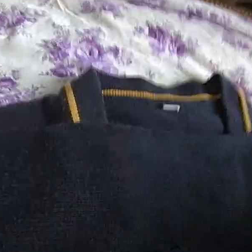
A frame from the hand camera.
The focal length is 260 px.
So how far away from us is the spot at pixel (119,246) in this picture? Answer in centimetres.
It's about 10.7 cm away.
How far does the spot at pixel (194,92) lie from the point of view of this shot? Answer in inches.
Depth: 8.9 in.
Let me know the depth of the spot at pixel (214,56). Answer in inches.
Its depth is about 10.4 in.
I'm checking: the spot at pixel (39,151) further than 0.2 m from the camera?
no
